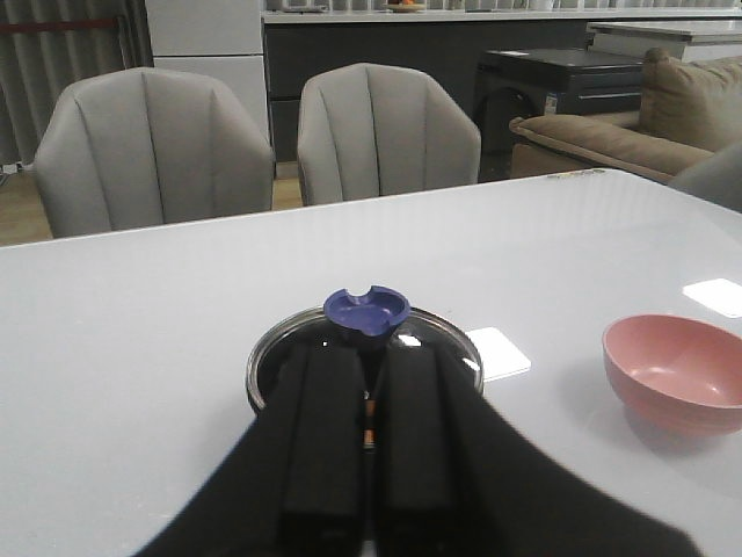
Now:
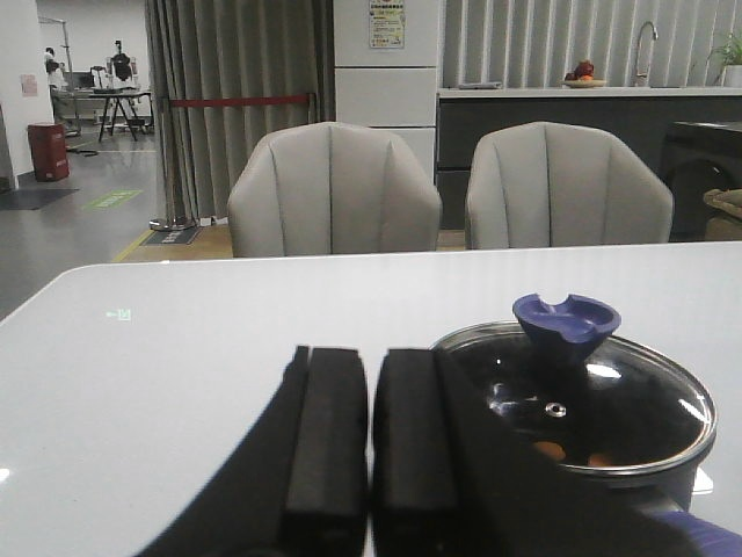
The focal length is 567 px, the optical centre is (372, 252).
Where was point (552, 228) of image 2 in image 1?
[380, 168]
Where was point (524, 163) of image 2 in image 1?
[350, 106]
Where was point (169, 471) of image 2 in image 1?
[9, 494]
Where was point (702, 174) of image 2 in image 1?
[508, 101]
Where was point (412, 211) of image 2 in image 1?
[243, 162]
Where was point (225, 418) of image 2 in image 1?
[61, 428]
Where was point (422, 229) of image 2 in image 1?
[256, 178]
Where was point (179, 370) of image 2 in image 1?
[2, 382]
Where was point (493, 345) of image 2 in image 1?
[315, 328]
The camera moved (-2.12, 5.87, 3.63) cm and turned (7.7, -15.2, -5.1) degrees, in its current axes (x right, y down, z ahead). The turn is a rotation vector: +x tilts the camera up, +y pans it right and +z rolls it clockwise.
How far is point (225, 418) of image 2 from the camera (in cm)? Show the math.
Same point in image 1: (61, 428)
Lens distortion: small
With the camera's turn undone = (61, 428) rotated by (-7.7, 15.2, 5.1) degrees = (210, 471)
Parallax in y = 471 − 418 = 53 px
Pixels from centre = 471 − 252 = 219 px
Depth = (focal length × move down − pixels from centre × move ahead) ÷ parallax = (567 × 5.87 − 219 × 3.63) ÷ 53 = (3328.29 − 794.97) ÷ 53 = 2533.32 ÷ 53 = 47.8 cm
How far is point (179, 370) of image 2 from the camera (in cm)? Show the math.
Same point in image 1: (2, 382)
Lens distortion: small
With the camera's turn undone = (2, 382) rotated by (-7.7, 15.2, 5.1) degrees = (168, 419)
Parallax in y = 419 − 370 = 49 px
Pixels from centre = 419 − 252 = 167 px
Depth = (focal length × move down − pixels from centre × move ahead) ÷ parallax = (567 × 5.87 − 167 × 3.63) ÷ 49 = (3328.29 − 606.21) ÷ 49 = 2722.08 ÷ 49 = 55.6 cm
